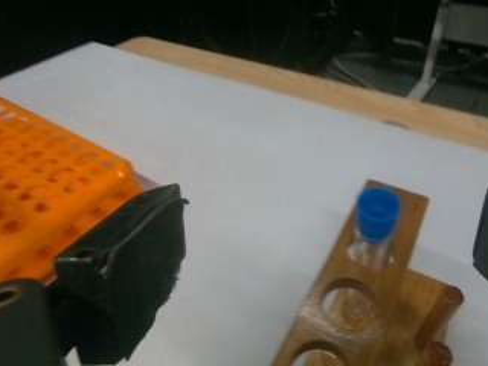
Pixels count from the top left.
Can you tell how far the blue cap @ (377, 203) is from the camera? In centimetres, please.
12.3cm.
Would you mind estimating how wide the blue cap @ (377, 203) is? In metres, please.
0.014m.
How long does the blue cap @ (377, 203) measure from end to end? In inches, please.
0.8in.
